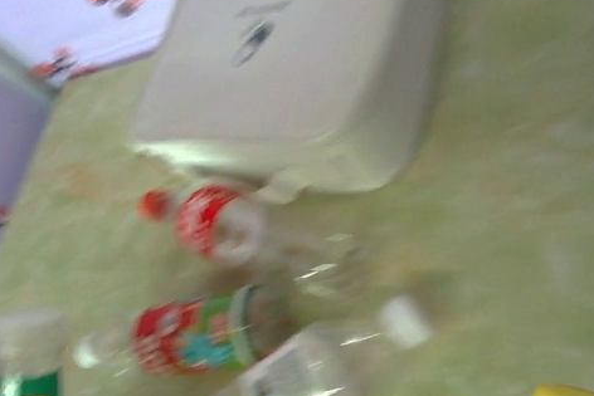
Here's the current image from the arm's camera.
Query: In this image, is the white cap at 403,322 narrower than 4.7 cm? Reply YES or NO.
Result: YES
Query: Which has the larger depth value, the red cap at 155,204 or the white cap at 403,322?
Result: It's the red cap.
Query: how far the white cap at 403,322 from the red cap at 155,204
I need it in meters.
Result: About 0.275 m.
